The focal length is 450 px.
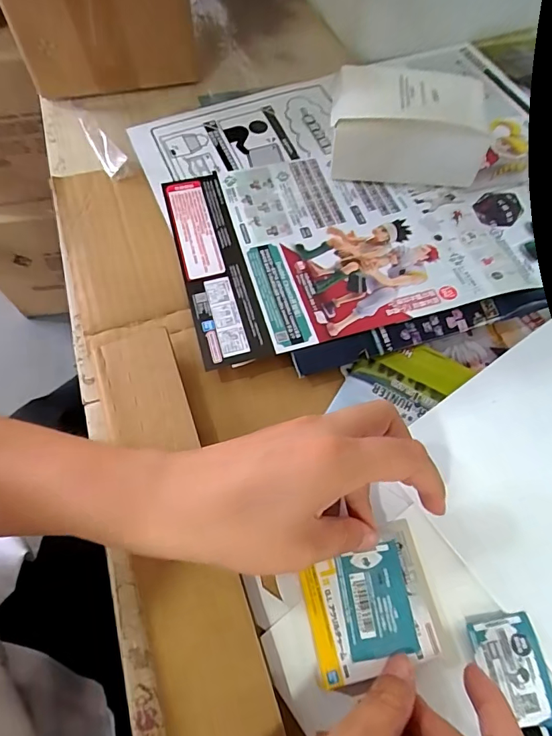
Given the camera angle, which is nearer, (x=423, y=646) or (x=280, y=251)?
(x=423, y=646)

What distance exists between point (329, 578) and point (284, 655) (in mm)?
52

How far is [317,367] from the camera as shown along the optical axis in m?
0.345

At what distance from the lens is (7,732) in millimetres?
294

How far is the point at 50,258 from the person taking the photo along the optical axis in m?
1.033

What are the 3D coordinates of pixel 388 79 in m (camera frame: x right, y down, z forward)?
(0.100, -0.255, 0.400)

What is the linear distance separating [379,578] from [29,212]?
0.978 meters

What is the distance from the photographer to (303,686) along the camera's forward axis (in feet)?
0.862

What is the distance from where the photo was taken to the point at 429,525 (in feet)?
0.993

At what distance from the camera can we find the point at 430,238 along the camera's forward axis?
1.298 feet

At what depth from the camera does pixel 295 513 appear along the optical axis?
0.225 meters

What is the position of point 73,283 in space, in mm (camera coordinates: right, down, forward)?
(-174, -73, 388)

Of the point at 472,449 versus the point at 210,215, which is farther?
the point at 210,215

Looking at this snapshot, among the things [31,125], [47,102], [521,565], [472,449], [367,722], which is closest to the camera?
[367,722]

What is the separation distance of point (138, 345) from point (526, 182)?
382 millimetres

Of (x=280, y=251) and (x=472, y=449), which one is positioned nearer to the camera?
(x=472, y=449)

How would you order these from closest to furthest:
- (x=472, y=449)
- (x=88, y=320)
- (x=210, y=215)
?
(x=472, y=449), (x=88, y=320), (x=210, y=215)

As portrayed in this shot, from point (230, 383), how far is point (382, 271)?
0.160m

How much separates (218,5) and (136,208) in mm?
324

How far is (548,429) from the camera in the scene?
0.330m

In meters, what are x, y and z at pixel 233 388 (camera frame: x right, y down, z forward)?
(-0.032, 0.015, 0.342)

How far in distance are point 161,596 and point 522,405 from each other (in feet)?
0.928

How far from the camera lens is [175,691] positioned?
0.868ft
